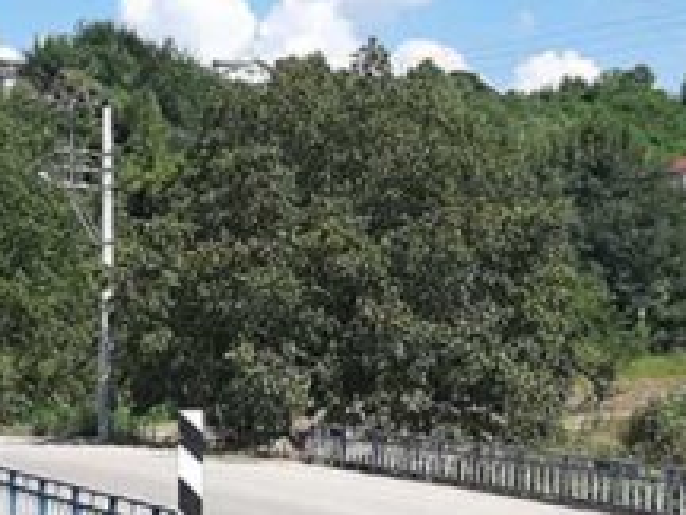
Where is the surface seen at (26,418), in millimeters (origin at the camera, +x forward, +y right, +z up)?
(48582, -8982, -4551)

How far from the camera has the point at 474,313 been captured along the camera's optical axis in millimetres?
37877

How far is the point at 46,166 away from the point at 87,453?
51.4 ft

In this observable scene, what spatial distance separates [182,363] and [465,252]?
7.54 metres

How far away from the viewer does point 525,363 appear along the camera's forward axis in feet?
125

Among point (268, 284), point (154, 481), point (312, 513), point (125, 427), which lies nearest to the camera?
point (312, 513)

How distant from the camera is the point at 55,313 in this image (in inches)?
1932

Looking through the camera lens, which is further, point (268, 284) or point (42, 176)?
point (42, 176)

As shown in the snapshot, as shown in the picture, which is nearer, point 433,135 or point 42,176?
point 433,135

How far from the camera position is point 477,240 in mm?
37831

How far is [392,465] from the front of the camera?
110ft

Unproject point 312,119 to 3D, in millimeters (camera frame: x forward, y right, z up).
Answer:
(39739, -698, 3148)

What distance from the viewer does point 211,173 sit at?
40.2 meters

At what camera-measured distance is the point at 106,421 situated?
1709 inches

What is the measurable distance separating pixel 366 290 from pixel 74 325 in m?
14.0

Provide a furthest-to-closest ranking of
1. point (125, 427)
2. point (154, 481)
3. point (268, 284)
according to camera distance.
point (125, 427), point (268, 284), point (154, 481)

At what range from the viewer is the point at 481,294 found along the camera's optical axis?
38.5 m

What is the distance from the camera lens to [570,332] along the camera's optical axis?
129ft

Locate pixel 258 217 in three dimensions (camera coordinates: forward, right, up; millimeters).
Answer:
(39186, -1915, 891)

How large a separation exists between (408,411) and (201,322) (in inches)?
213

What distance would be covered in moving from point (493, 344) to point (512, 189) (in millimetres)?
4038

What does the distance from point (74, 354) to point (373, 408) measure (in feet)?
44.6

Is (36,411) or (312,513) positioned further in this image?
(36,411)
